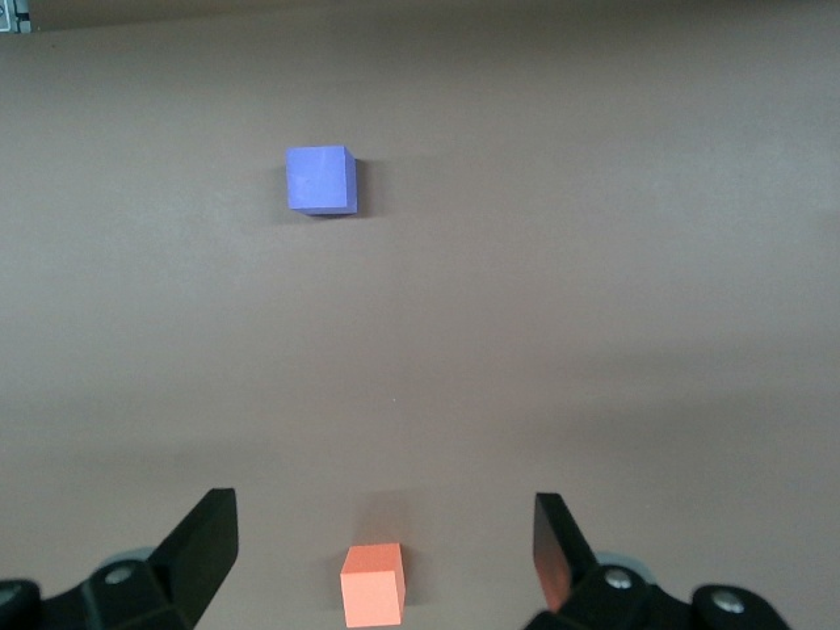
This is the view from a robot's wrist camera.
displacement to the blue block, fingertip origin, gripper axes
8.8 centimeters to the left, 16.3 centimeters up and 35.9 centimeters forward from the fingertips.
